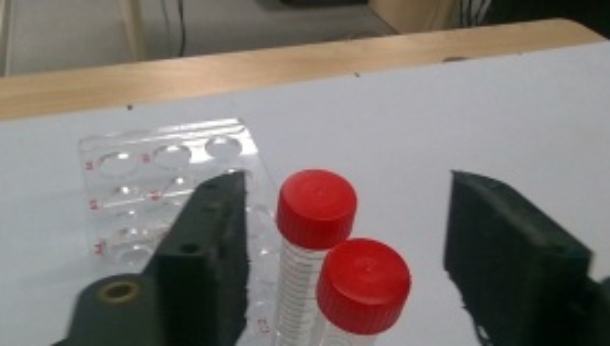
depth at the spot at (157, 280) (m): 0.074
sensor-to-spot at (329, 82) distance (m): 0.424
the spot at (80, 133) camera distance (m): 0.335
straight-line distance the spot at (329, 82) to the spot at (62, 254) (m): 0.259
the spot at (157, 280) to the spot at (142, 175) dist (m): 0.143
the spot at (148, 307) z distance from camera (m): 0.067
